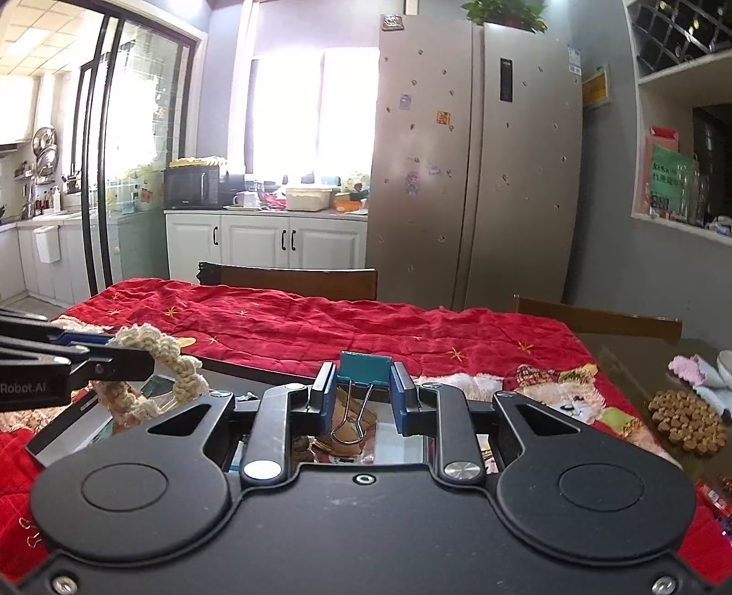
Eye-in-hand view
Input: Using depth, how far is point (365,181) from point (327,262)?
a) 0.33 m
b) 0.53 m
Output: b) 0.53 m
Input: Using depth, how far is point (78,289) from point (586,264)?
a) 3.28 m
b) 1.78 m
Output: a) 3.28 m
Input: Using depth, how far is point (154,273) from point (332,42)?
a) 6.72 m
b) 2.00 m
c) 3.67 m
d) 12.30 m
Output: b) 2.00 m
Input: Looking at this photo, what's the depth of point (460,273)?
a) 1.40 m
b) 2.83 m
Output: a) 1.40 m
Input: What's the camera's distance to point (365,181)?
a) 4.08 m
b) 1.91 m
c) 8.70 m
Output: b) 1.91 m
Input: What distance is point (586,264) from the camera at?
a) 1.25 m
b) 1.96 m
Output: a) 1.25 m
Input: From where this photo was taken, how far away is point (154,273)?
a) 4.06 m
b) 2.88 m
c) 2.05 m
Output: c) 2.05 m
